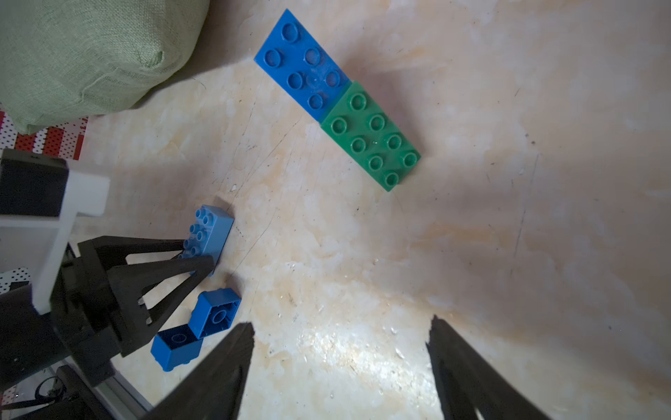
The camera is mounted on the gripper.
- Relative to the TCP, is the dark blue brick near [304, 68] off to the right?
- nope
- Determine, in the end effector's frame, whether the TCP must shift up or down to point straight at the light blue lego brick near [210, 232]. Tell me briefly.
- Go down.
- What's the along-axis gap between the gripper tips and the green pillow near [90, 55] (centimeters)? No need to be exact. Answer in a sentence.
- The green pillow near [90, 55] lies ahead of the gripper tips, along the gripper axis, by 20cm.
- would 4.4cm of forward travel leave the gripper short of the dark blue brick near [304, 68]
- yep
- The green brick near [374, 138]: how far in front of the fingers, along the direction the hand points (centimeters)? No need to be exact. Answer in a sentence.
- Counting only the direction the gripper points, the green brick near [374, 138] is ahead of the jaw tips by 9cm.
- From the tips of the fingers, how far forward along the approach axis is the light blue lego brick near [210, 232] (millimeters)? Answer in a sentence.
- To be level with the light blue lego brick near [210, 232], the gripper must still advance 137mm.
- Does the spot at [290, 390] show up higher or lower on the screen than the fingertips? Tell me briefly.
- The spot at [290, 390] is lower in the photo.
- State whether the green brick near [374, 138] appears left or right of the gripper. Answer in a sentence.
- Relative to the gripper, the green brick near [374, 138] is on the right.
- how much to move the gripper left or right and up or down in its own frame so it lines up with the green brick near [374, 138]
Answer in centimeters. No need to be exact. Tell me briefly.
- The gripper should go 2cm to the right and 6cm up.
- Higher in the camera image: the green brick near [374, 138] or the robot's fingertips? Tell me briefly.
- The green brick near [374, 138] is higher in the camera image.
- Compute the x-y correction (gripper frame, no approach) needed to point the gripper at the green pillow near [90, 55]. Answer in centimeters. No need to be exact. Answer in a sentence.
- It's 24cm to the left and 11cm up in the gripper's frame.
